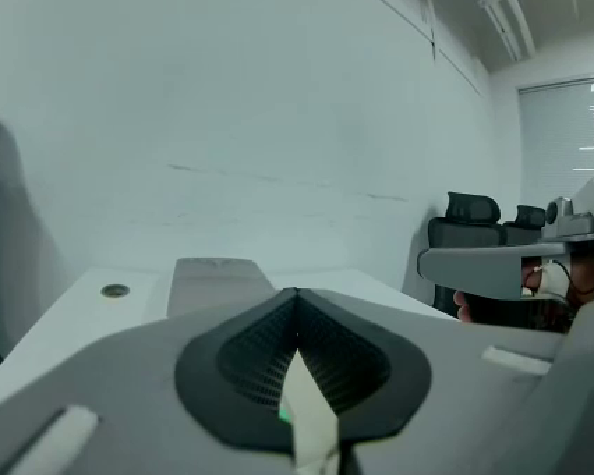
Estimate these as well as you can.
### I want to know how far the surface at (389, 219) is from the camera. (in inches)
36.3

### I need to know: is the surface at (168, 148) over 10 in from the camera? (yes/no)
Yes

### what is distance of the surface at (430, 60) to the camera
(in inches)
34.3

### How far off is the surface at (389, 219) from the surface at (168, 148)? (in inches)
35.8

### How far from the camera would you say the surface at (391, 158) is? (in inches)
33.4

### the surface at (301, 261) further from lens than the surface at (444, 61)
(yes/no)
No

